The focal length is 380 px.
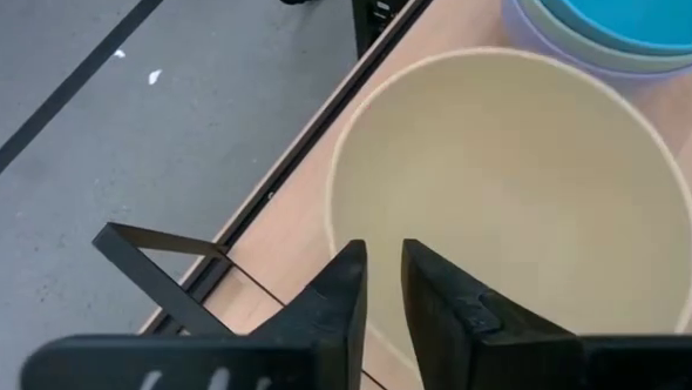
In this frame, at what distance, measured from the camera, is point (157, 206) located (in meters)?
1.21

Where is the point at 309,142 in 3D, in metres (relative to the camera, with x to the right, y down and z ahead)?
(-0.030, -0.043, 0.315)

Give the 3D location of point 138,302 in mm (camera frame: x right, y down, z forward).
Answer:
(-627, 325, 1153)

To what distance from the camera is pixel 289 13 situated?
1.33m

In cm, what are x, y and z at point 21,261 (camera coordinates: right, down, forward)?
(-102.2, 20.9, 120.4)

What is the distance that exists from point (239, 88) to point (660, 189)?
127.7 centimetres

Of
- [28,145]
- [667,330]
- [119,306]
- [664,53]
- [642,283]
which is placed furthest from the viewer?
[28,145]

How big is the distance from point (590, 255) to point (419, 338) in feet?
0.48

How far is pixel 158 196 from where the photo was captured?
121.9 cm

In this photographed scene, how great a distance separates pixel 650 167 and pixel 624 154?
0.01 m

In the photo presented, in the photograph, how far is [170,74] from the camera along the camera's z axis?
51.71 inches

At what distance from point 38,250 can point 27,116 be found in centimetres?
47.3

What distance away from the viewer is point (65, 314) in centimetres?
116.0

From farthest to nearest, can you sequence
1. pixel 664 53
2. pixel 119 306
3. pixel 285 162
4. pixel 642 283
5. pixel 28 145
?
pixel 28 145 > pixel 119 306 > pixel 285 162 > pixel 664 53 > pixel 642 283

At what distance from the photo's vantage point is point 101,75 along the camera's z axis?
1.33 m

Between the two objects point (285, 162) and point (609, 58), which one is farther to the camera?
point (285, 162)

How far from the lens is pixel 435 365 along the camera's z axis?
0.08 metres

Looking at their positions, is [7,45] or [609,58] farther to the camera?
[7,45]

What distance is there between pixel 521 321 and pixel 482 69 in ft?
0.48

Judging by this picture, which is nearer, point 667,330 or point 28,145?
point 667,330

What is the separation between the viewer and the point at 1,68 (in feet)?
4.47

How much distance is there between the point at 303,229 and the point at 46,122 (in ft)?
4.74

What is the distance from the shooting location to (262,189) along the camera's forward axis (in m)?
0.31
